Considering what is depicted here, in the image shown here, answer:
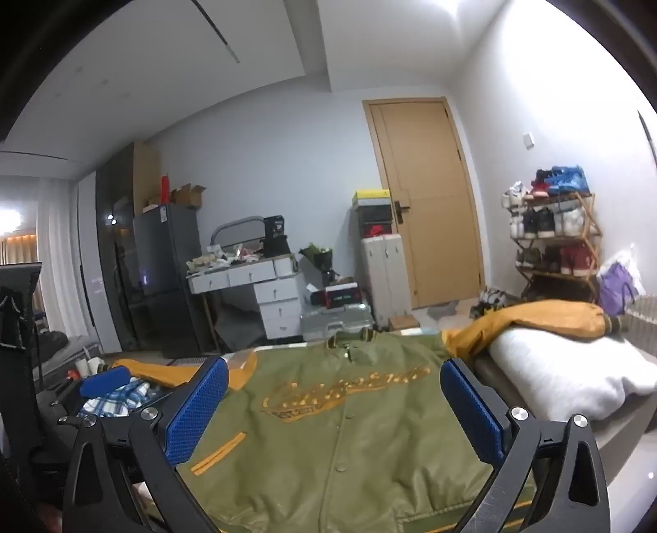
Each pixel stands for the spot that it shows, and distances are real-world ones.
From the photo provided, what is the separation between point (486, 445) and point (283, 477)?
0.288m

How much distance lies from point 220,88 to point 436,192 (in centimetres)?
229.9

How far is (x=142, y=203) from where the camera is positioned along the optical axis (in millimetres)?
1889

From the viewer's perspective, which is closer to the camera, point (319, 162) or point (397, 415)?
point (397, 415)

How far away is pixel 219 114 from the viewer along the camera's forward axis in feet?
6.621

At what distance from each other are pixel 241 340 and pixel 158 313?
2.755ft

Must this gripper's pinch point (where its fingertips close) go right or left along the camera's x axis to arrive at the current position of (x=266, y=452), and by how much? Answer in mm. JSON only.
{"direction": "left", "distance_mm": 100}

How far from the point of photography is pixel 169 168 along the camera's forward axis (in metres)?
2.133

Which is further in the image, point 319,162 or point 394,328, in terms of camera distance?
point 319,162

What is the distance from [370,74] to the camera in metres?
1.742

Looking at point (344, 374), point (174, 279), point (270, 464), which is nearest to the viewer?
point (270, 464)

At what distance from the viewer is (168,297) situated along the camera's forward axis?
1.814 meters

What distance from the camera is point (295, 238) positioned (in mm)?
2187

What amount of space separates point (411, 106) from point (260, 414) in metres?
2.697

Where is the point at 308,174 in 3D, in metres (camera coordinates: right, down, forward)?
(-0.217, -0.971, 2.113)

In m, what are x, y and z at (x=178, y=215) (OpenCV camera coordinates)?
(-1.355, -0.588, 1.865)

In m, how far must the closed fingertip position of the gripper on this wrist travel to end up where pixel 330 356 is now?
0.543

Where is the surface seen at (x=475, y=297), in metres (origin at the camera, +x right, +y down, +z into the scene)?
(1.409, 0.146, 2.227)

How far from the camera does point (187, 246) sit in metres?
1.962

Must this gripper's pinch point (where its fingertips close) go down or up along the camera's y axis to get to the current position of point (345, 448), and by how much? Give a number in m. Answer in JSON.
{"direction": "down", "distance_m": 0.196}

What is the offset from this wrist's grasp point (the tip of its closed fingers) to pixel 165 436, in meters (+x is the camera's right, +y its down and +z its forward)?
(-0.059, 0.017, -0.069)

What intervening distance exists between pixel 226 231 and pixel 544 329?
233.6 cm

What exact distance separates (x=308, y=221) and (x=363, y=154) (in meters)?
0.803

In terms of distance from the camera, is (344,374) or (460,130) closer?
(344,374)

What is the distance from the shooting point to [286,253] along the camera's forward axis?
1864 millimetres

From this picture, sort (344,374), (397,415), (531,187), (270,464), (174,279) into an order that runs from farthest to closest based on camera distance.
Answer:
(174,279), (531,187), (344,374), (397,415), (270,464)

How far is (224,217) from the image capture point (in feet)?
7.163
